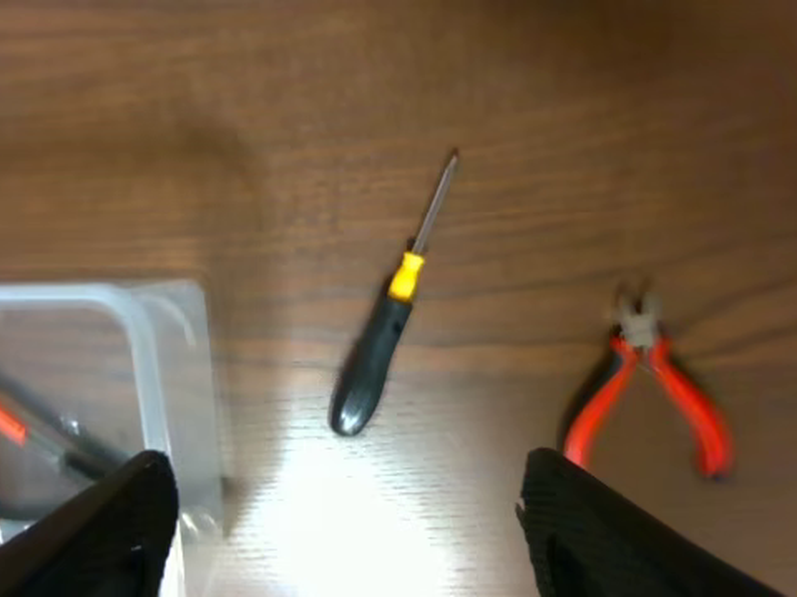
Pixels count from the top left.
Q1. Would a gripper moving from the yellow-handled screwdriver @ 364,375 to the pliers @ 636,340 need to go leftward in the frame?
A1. no

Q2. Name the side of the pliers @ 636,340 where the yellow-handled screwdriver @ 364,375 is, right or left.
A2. left

